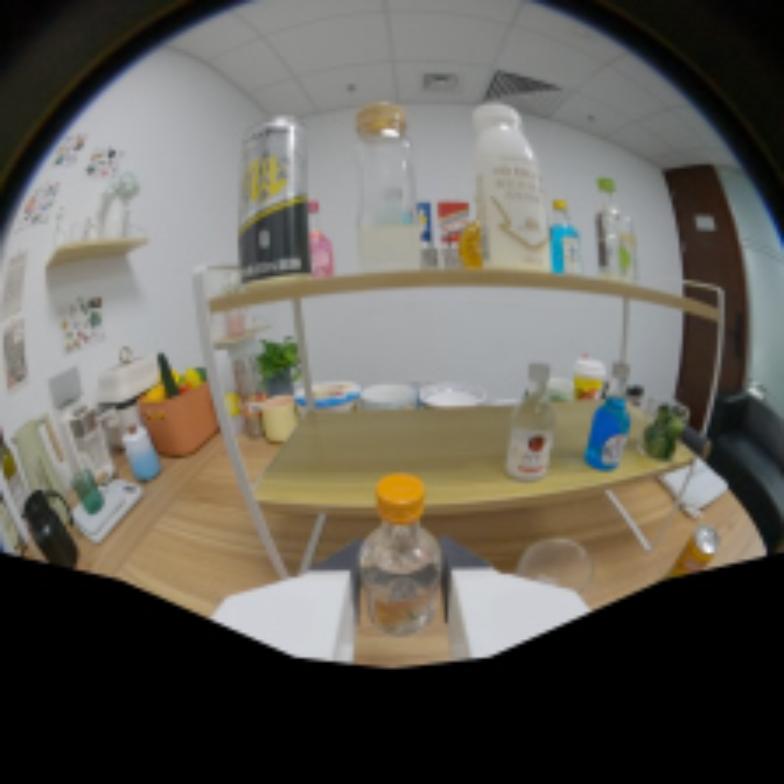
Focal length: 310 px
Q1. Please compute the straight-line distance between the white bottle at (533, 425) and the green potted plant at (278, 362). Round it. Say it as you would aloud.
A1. One hundred thirty-three centimetres

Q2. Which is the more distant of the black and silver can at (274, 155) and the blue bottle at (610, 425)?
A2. The blue bottle

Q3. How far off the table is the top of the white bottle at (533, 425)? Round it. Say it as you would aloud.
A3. Twenty-five centimetres

